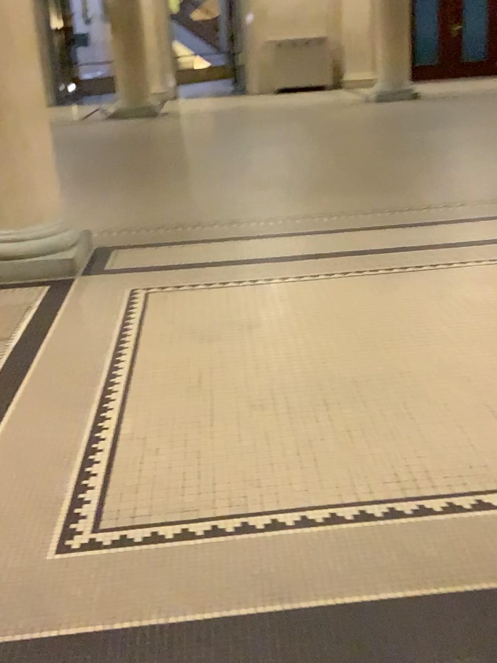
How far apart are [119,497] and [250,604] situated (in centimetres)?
64

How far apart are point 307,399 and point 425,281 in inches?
61.7

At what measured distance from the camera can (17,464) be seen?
275 centimetres

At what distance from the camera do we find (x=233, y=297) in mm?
4296

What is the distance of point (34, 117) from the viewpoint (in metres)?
4.67

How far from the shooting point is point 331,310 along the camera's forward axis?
13.2 ft

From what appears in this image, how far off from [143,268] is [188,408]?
77.0 inches

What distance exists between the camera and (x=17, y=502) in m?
2.53

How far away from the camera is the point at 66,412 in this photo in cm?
311

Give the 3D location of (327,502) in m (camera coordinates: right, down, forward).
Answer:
(0.22, 0.47, 2.40)

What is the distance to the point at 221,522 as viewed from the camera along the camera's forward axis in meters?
2.35

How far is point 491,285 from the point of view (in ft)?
13.9

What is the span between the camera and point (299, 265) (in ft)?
15.8

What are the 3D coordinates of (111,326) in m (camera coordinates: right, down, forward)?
(-0.63, -0.02, 4.01)

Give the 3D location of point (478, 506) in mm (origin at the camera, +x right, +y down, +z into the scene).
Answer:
(621, 471, 2318)
